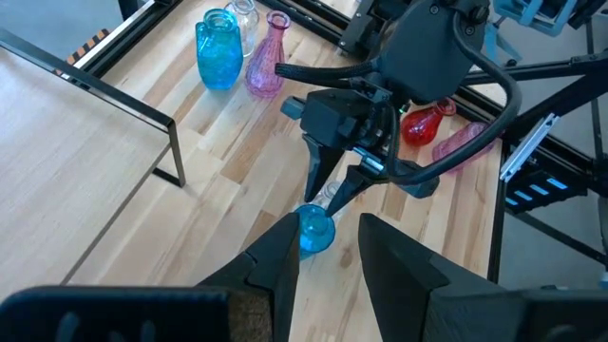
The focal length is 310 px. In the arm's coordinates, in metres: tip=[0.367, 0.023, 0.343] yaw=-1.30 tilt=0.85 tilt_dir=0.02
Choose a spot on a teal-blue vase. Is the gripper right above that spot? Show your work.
Teal-blue vase: pixel (316, 229)
Where the gripper would land: (245, 301)
Error right in the picture ≈ 0.073 m
Error up in the picture ≈ 0.078 m
Picture right, in the arm's axes = (cos(yaw), sin(yaw)) = (cos(-1.30), sin(-1.30)) = (0.267, -0.964)
Picture up, in the arm's axes = (-sin(yaw), cos(yaw)) = (0.964, 0.267)
Move = error right × picture right + error up × picture up = 0.073 × (0.267, -0.964) + 0.078 × (0.964, 0.267) = (0.095, -0.050) m
New position = tip + move = (0.367, 0.023) + (0.095, -0.050) = (0.462, -0.027) m
Distance to move = √(0.095² + (-0.050)²) = 0.107 m
Lined up (within 0.02 m)? 0.107 ≥ 0.02, so no
